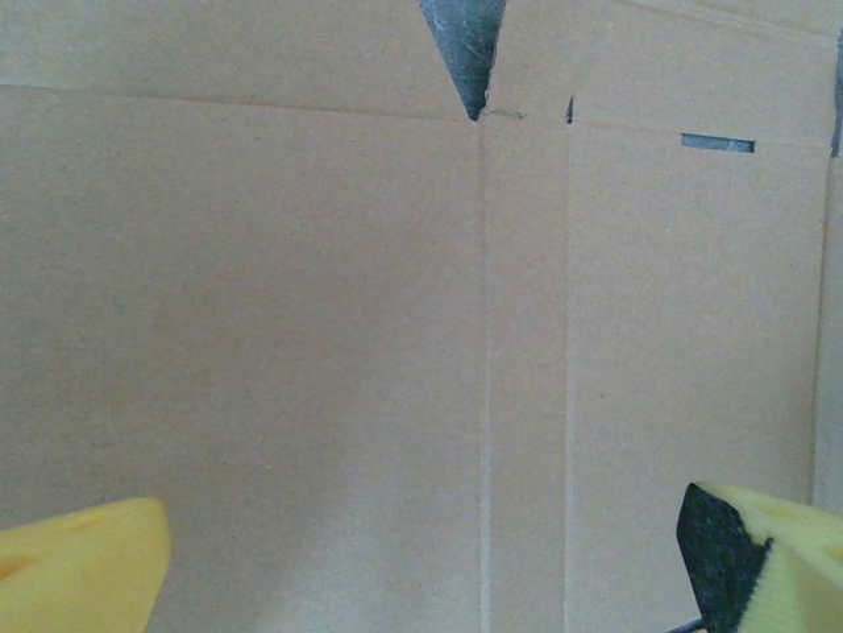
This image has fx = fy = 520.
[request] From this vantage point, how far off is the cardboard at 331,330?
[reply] approx. 14 cm
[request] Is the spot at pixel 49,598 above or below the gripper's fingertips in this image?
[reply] below
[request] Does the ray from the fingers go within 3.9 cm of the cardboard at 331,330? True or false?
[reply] true
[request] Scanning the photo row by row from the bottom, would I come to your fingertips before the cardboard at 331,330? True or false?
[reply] true
